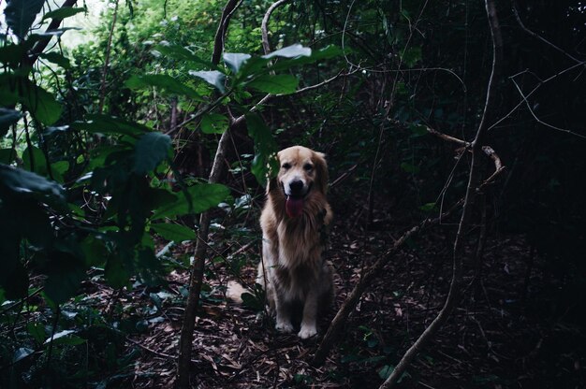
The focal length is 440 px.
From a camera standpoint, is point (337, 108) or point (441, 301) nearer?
point (337, 108)

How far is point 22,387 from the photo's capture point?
2.14 metres

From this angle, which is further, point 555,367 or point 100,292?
point 100,292

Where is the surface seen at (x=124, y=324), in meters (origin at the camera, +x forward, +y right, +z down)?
(2.87, -1.10, 0.85)

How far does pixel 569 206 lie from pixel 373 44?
6.66ft

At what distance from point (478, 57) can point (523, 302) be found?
2.17m

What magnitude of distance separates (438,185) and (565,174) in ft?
3.21

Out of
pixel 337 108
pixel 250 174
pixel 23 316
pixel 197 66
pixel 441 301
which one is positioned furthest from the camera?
pixel 250 174

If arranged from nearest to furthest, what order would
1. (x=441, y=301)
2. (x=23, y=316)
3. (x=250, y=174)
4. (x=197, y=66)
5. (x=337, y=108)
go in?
(x=197, y=66)
(x=23, y=316)
(x=337, y=108)
(x=441, y=301)
(x=250, y=174)

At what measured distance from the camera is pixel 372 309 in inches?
147

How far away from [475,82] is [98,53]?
4158 mm

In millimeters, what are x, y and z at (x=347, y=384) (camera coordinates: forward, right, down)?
(2771, 345, 1200)

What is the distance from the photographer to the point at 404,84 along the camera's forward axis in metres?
2.94

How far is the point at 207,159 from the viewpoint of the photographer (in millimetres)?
6359

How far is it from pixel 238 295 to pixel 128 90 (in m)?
2.87

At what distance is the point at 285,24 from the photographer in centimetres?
503

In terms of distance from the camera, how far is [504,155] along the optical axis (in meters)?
4.23

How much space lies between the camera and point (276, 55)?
997 mm

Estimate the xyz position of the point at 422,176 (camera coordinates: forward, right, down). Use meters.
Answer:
(4.43, 1.30, -0.18)

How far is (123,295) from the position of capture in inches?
141

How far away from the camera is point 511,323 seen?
371cm

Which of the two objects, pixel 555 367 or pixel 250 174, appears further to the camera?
pixel 250 174

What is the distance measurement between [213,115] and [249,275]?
11.5 feet
